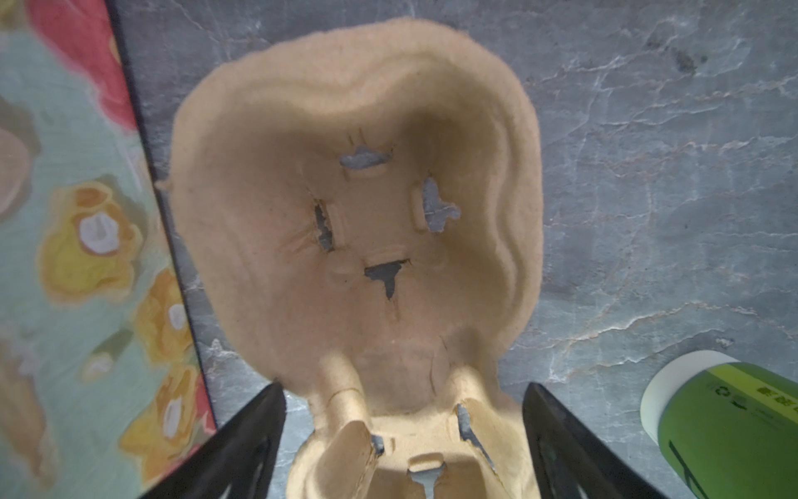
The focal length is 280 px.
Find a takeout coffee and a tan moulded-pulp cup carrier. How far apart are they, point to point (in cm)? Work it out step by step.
Takeout coffee: pixel (730, 426), depth ≈ 12.2 cm
Tan moulded-pulp cup carrier: pixel (367, 207), depth ≈ 12.2 cm
Offset in the image plane ≈ 18.2 cm
Depth offset = 12.2 − 12.2 = 0.0 cm
Total distance = √(offset in the image plane² + depth offset²) = √(18.2² + 0.0²) = 18.2 cm
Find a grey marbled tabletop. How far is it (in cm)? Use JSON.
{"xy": [648, 173], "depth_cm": 13.0}
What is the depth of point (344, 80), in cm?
7.2
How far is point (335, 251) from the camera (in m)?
0.121
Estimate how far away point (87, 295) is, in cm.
8.7
